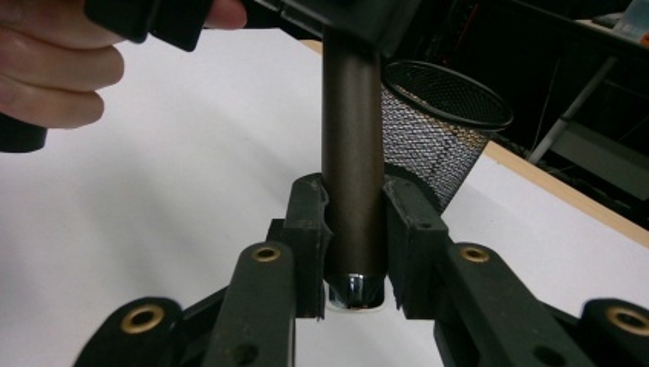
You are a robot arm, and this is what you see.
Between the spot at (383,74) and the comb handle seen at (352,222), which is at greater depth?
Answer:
the spot at (383,74)
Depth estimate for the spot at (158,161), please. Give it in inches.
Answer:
approximately 9.4 in
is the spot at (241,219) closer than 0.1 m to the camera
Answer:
nope
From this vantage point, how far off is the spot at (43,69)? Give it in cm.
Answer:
approximately 10.6 cm
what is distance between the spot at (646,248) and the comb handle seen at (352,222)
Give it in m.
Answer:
approximately 0.354 m
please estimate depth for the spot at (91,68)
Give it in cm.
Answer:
approximately 11.5 cm
